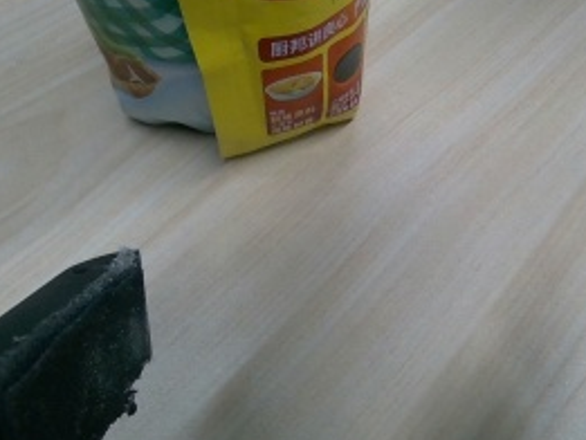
How far off is the surface at (443, 283) from whoever took this picture, in m? A rough figure will do.
Answer:
0.13 meters
From the camera, how far is the surface at (162, 122), in m? A rough figure will do.
Answer:
0.16 meters
How much distance separates the camera from the surface at (254, 299), in m? A rough figure will do.
Answer:
0.13 meters
